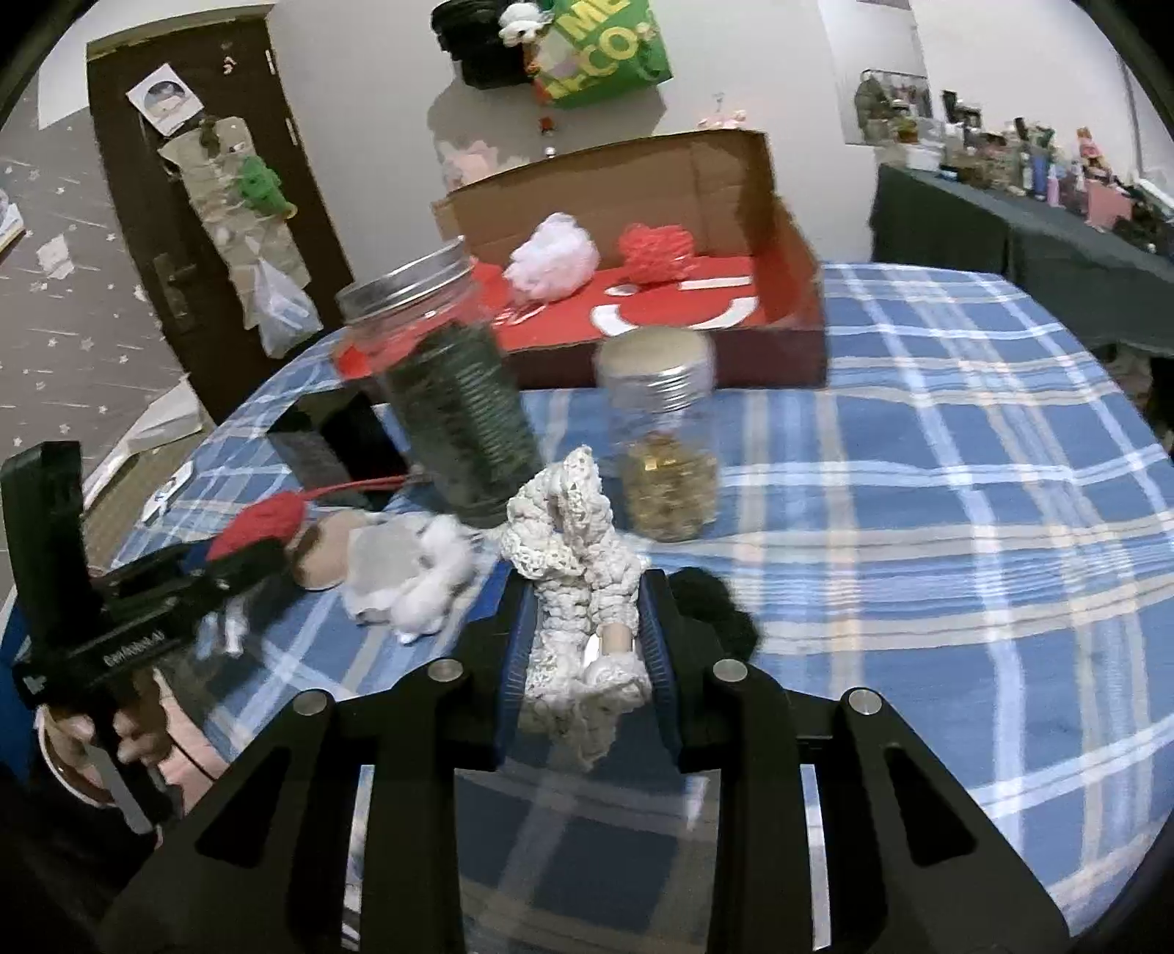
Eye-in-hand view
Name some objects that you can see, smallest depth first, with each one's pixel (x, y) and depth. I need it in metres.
1. black yarn ball: [699, 595]; 0.128 m
2. glass jar: [657, 381]; 0.139 m
3. glass jar: [422, 329]; 0.155 m
4. red yarn ball: [280, 516]; 0.190 m
5. black box: [334, 437]; 0.216 m
6. open cardboard box: [755, 285]; 0.358 m
7. red yarn ball: [665, 254]; 0.372 m
8. white yarn bundle: [560, 257]; 0.385 m
9. green plush toy: [259, 186]; 0.946 m
10. clear plastic bag: [285, 316]; 1.118 m

